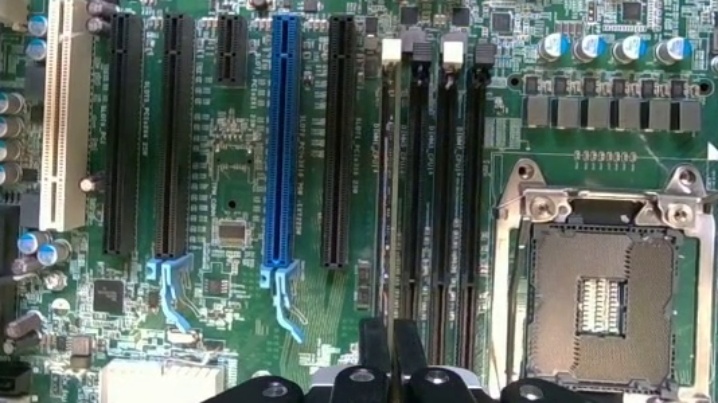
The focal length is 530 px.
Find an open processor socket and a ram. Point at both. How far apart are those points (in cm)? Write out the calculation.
Open processor socket: pixel (596, 298), depth ~ 18.8 cm
Ram: pixel (391, 211), depth ~ 19.2 cm
Gap in the image plane ~ 7.9 cm
Depth gap = 19.2 - 18.8 = 0.4 cm
Straight-line distance = sqrt(gap in the image plane**2 + depth gap**2) = sqrt(7.9**2 + 0.4**2) = 7.9 cm
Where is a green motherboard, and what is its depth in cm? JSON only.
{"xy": [240, 211], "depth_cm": 20.0}
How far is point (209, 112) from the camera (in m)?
0.20
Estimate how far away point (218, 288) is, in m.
0.20
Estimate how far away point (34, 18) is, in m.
0.20
